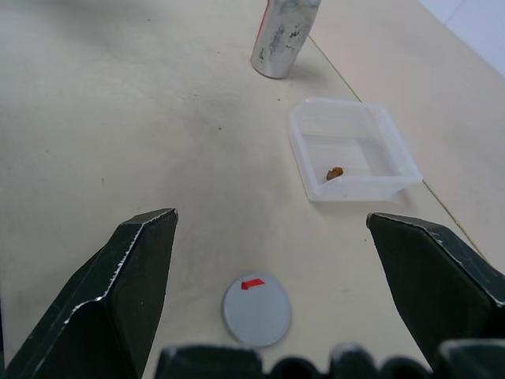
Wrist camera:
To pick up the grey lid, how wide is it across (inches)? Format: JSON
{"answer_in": 1.9}
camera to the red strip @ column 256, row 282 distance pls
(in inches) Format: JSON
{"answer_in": 9.0}
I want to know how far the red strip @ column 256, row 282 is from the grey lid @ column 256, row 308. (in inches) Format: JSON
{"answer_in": 0.7}
